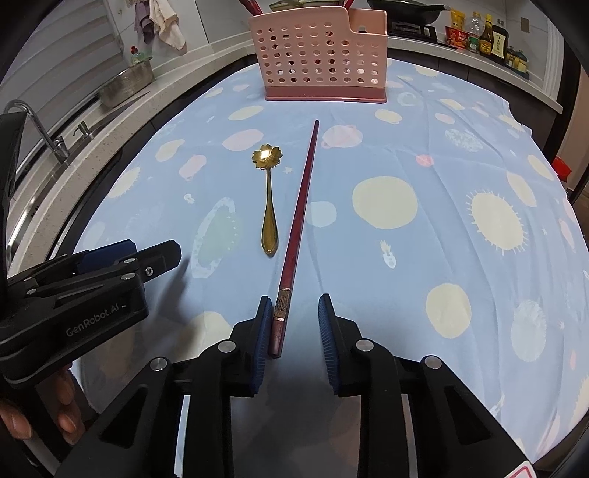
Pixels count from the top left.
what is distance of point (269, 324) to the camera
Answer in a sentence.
The camera sees point (269, 324) at a depth of 11.0 cm.
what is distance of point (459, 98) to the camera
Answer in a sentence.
The camera sees point (459, 98) at a depth of 26.8 cm.
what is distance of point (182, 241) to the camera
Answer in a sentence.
The camera sees point (182, 241) at a depth of 17.0 cm.
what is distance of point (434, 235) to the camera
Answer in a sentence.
The camera sees point (434, 235) at a depth of 14.0 cm.
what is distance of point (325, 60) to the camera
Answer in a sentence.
The camera sees point (325, 60) at a depth of 22.4 cm.
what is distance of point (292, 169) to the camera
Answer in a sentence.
The camera sees point (292, 169) at a depth of 19.5 cm.
